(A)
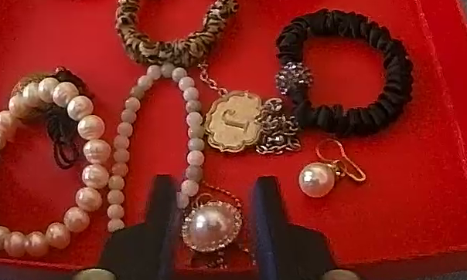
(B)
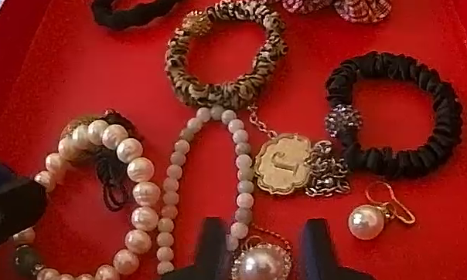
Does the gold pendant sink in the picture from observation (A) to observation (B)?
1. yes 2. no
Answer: 1
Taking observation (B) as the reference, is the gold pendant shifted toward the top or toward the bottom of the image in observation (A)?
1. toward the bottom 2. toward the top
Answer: 2
